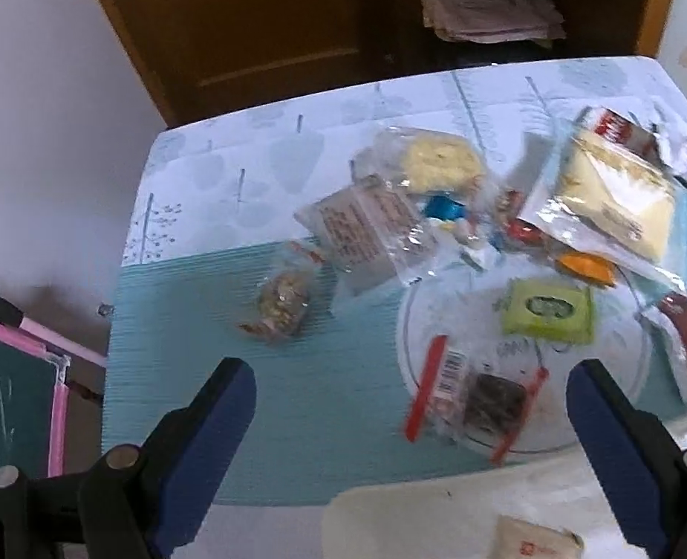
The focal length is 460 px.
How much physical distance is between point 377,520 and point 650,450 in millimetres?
257

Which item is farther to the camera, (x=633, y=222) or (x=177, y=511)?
(x=633, y=222)

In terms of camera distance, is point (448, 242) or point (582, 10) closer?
point (448, 242)

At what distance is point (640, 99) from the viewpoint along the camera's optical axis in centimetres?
41.0

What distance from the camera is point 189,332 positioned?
394mm

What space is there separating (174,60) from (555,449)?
4.822ft

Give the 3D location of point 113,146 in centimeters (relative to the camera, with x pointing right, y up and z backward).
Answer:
(-69.0, 37.0, -118.6)

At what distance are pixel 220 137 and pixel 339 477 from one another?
0.391 meters

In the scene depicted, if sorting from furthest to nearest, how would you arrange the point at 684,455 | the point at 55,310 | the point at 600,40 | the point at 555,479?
the point at 55,310 > the point at 600,40 > the point at 555,479 > the point at 684,455

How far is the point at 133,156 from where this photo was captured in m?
1.294

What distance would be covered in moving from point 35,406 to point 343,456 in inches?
18.22

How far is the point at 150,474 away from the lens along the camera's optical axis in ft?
0.240

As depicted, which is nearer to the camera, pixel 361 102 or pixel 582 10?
pixel 361 102

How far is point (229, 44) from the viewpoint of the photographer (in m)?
1.251

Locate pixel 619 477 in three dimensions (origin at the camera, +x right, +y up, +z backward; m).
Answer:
(0.054, -0.042, -0.075)

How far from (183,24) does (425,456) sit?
4.448 feet

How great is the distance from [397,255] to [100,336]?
1049 mm

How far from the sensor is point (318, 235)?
412 mm

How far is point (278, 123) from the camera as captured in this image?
0.499 meters

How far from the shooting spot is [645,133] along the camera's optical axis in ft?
1.218

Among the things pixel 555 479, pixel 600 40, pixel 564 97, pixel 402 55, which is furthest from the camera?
pixel 402 55

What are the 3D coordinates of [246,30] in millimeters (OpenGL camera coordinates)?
(-315, 735, -1213)

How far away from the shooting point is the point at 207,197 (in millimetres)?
466
